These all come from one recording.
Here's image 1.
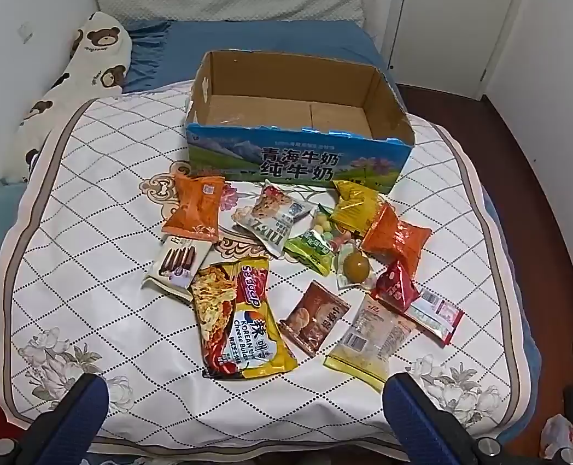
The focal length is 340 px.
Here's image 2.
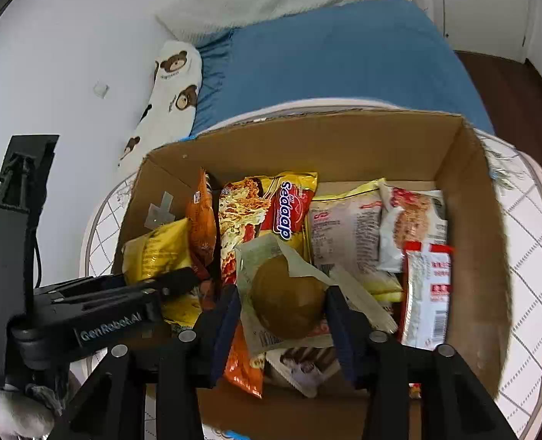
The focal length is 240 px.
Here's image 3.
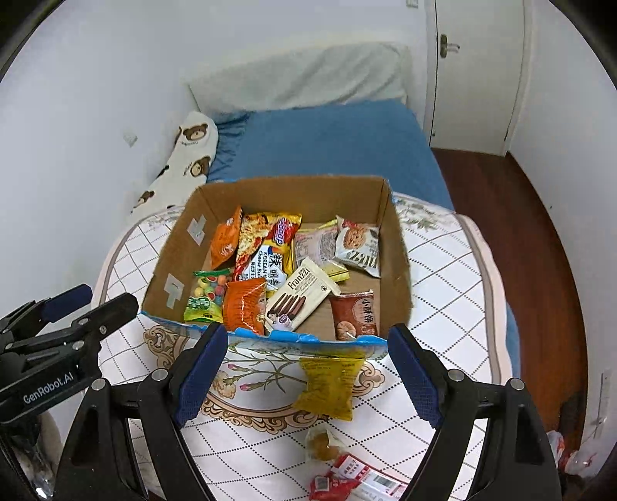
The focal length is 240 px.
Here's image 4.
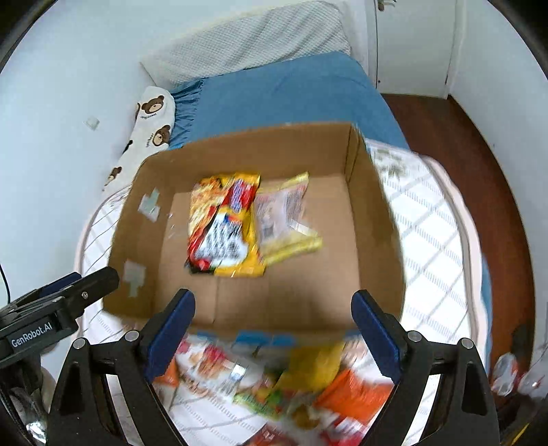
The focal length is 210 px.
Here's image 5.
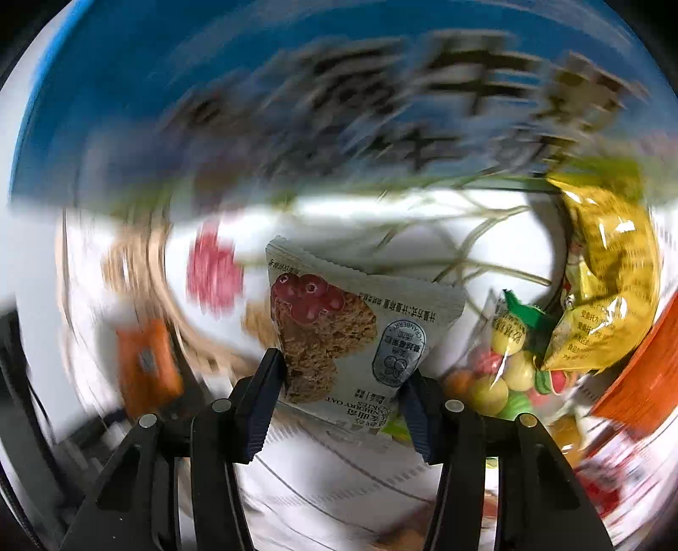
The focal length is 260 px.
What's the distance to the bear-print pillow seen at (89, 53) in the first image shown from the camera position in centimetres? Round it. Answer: 110 cm
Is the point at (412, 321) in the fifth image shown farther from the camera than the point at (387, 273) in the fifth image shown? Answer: no
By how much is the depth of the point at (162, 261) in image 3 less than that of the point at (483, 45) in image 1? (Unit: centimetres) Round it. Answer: 121 cm
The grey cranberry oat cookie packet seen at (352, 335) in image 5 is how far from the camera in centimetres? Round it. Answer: 10 cm
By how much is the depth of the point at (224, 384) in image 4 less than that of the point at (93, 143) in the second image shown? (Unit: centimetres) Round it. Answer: 55 cm
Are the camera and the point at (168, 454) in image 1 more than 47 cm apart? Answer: no
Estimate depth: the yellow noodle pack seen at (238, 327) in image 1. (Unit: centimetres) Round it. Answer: 35 cm
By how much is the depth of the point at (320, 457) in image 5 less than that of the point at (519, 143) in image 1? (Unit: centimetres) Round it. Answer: 160 cm
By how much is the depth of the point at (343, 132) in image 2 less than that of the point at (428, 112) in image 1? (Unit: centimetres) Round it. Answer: 156 cm
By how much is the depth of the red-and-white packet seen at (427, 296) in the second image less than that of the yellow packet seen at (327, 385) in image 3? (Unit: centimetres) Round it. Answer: 12 cm
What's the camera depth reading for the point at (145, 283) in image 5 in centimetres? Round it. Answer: 16 cm
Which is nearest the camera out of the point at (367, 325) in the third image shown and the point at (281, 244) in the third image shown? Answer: the point at (367, 325) in the third image shown
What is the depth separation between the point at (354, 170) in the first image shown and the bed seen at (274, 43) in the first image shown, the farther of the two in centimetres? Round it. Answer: 88 cm
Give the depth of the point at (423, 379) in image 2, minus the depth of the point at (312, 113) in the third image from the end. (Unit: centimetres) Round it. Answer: -141 cm
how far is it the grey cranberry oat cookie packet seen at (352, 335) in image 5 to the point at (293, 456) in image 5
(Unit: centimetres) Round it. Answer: 11 cm
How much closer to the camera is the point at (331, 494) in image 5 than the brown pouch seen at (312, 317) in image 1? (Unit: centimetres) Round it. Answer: 24 cm
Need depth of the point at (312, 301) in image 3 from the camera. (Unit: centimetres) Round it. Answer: 35 cm
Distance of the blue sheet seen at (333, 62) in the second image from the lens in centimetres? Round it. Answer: 86 cm
